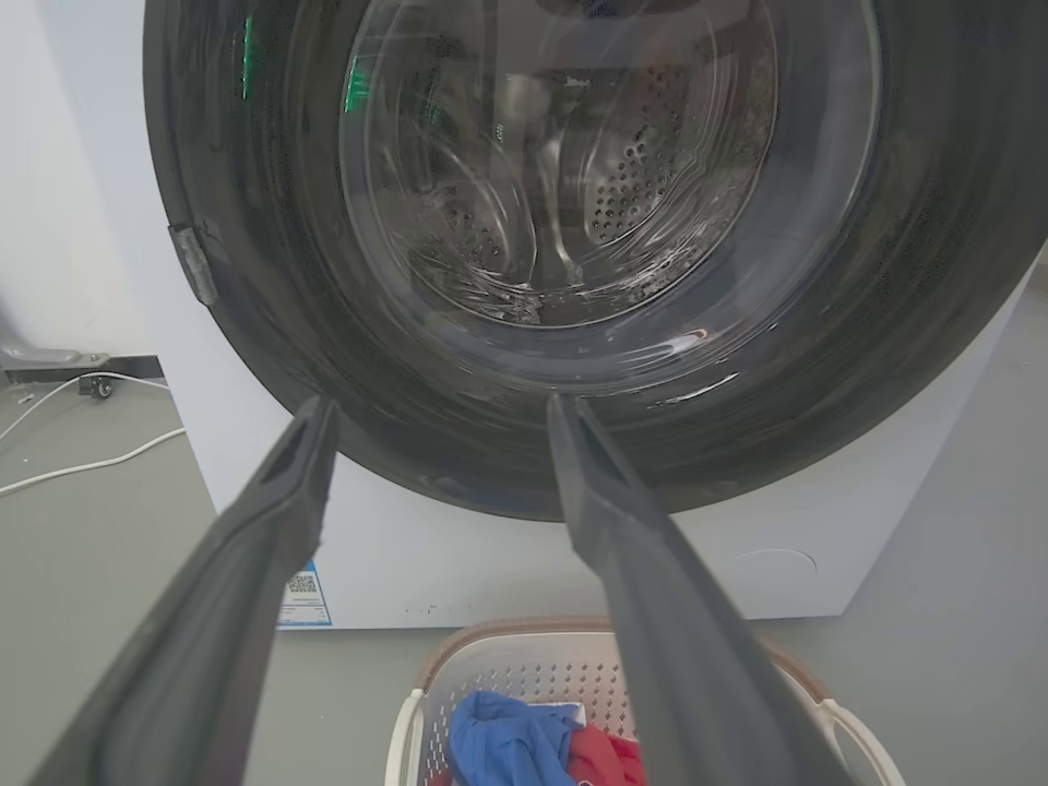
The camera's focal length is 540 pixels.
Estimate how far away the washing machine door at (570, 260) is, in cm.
30.5
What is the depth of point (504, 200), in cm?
36.5
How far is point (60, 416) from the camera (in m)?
1.002
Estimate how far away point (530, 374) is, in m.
0.400
